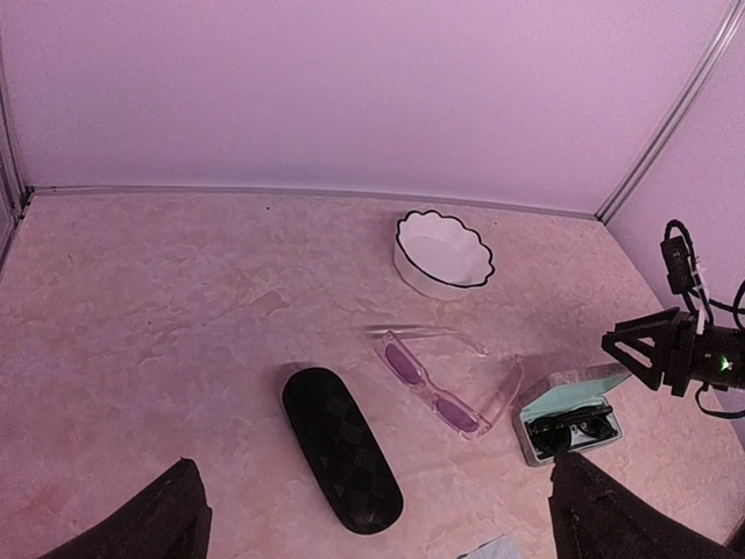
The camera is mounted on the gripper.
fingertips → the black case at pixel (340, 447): 24.8 cm.
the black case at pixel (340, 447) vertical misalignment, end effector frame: 18.1 cm down.
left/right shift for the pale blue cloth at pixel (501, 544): 12.3 cm to the right.
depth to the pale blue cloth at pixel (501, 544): 32.9 cm.
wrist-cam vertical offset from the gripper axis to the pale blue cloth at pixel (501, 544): 28.8 cm down.
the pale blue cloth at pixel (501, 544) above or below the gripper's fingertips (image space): Below.
